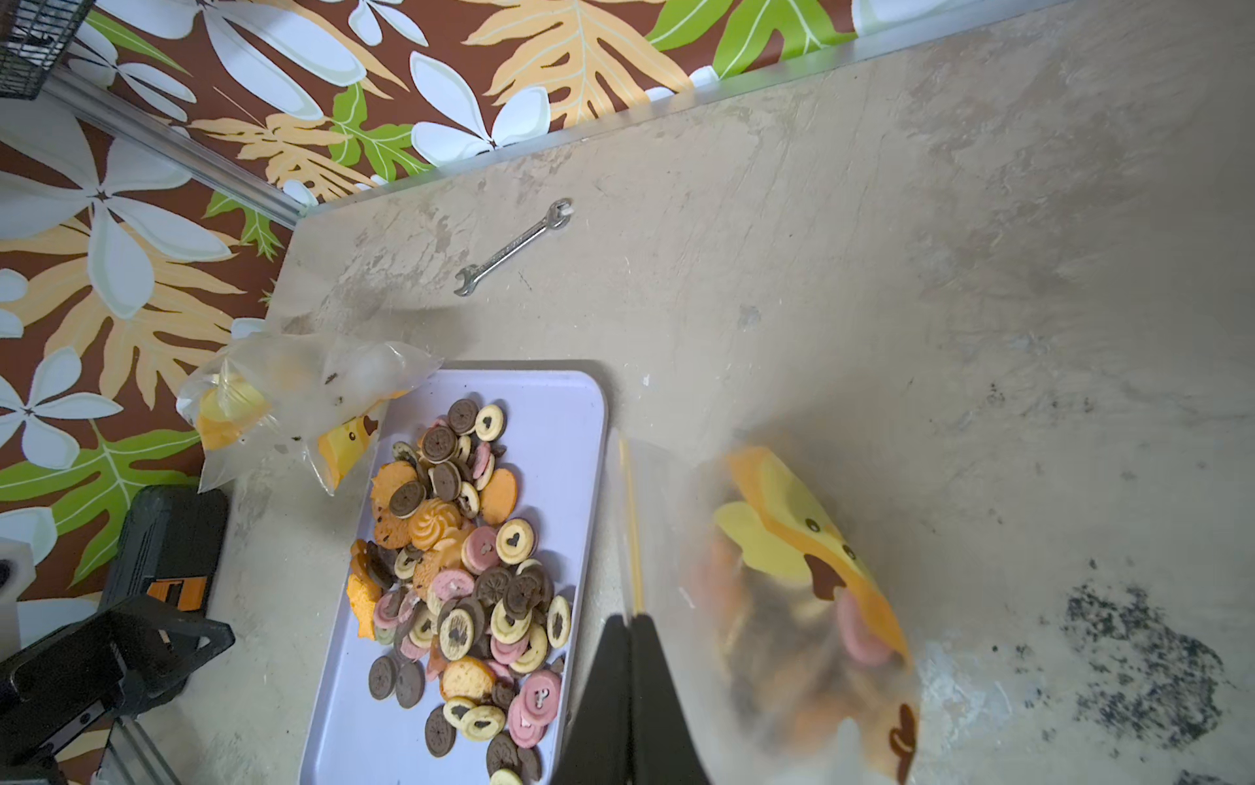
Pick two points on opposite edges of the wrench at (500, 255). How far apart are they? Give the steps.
Real size ≈ 13.6 cm
Opposite edges: (462, 284), (570, 205)
Size in pixels = √((570 − 462)² + (284 − 205)²) = 134 px
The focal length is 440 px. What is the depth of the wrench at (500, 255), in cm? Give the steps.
Distance from the camera = focal length × real size / size in pixels = 440 × 13.6 / 134 = 44.7 cm
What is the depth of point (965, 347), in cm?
24.2
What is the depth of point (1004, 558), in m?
0.21
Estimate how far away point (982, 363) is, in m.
0.24
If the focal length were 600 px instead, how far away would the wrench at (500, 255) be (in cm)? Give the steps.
Distance from the camera = focal length × real size / size in pixels = 600 × 13.6 / 134 = 60.9 cm
